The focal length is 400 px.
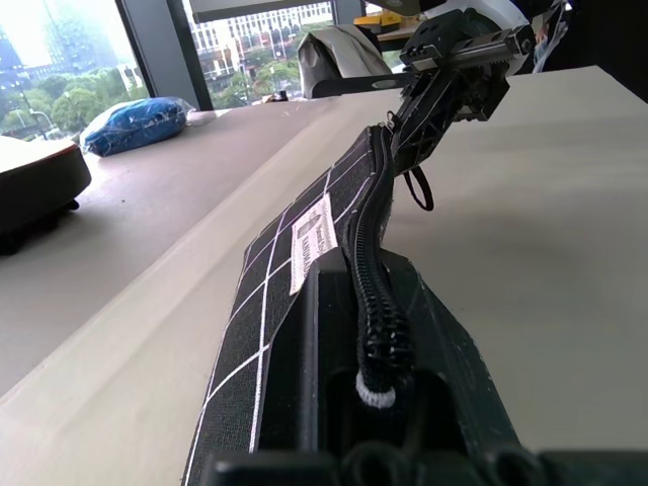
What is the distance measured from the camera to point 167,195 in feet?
1.405

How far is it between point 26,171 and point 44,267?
0.283 ft

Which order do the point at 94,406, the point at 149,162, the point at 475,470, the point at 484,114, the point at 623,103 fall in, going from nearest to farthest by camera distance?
the point at 475,470, the point at 94,406, the point at 484,114, the point at 623,103, the point at 149,162

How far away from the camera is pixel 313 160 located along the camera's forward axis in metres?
0.447

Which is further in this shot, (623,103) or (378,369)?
(623,103)

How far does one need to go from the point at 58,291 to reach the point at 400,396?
0.311m

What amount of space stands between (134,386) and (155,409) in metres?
0.023

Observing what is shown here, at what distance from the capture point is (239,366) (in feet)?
0.387

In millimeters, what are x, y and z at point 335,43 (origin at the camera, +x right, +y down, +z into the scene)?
(33, -521, 1009)

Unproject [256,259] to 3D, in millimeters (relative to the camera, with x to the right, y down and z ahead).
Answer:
(-29, 6, 175)

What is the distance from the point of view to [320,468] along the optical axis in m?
0.051

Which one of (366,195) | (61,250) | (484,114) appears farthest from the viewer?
(61,250)

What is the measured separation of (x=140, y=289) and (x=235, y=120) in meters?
0.473

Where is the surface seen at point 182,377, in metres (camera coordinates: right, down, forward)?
(-0.071, 0.067, 0.202)

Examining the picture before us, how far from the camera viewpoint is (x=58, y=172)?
362 millimetres

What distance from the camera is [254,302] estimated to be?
14.4 centimetres

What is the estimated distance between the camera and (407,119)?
0.721 ft

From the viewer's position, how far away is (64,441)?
0.585ft

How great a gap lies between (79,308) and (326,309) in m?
0.263

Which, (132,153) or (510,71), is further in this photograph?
(132,153)

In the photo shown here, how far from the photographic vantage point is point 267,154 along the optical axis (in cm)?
49.2

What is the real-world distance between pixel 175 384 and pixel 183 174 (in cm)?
33.5

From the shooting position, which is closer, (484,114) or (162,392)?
(162,392)
